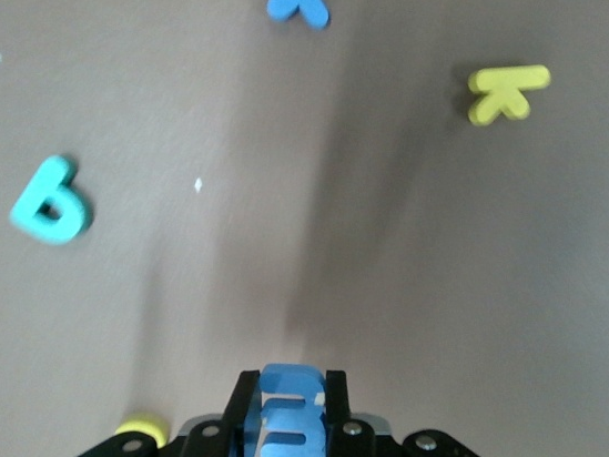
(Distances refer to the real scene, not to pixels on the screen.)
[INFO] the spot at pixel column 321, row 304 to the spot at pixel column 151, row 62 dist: 12.6 cm
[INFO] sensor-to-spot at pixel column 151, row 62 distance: 17.6 cm
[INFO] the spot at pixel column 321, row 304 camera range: 20.0 cm
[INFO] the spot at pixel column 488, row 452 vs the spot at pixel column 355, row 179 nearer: the spot at pixel column 355, row 179
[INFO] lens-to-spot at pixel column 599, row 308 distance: 21.1 cm
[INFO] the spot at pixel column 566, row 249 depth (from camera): 20.4 cm
